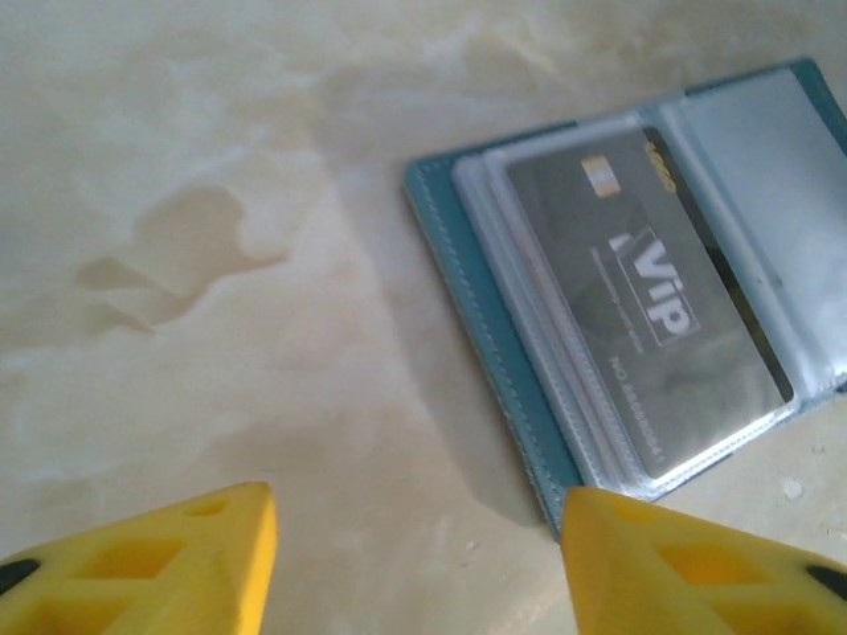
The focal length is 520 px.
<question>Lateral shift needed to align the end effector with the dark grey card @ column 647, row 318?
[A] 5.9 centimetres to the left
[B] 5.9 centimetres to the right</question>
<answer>[B] 5.9 centimetres to the right</answer>
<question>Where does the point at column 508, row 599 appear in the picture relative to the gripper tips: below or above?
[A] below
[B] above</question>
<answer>[A] below</answer>
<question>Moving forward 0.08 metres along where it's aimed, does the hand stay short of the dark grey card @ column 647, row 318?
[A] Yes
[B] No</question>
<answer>[B] No</answer>
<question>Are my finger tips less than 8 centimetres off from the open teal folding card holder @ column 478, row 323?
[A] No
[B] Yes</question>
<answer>[B] Yes</answer>
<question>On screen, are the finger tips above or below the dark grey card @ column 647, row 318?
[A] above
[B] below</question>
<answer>[B] below</answer>
